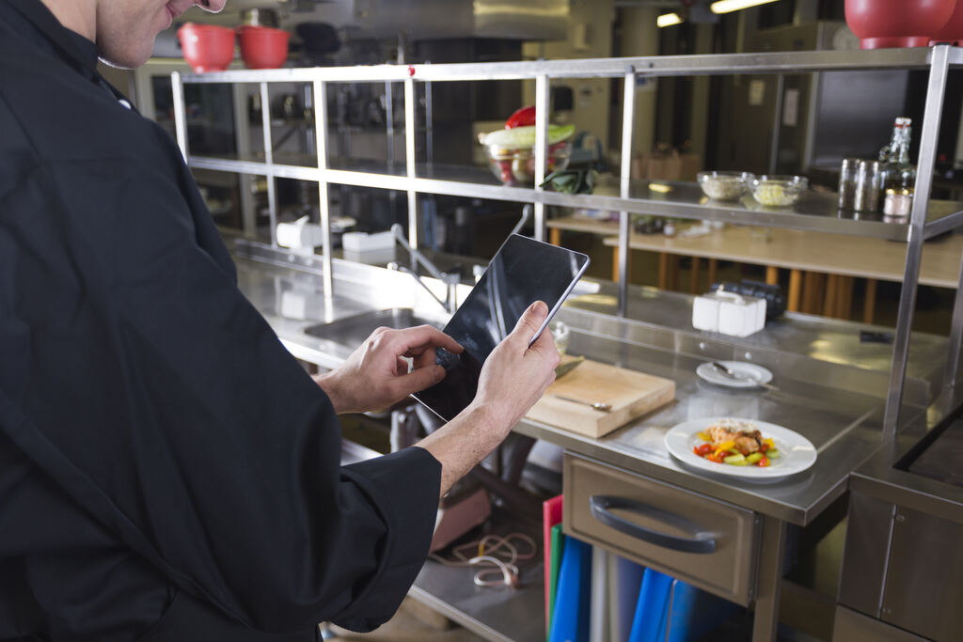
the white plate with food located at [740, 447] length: 0.3 meters
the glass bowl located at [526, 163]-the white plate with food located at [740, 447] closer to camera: the white plate with food
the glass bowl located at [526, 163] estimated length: 0.2 meters
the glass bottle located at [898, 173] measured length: 0.2 meters
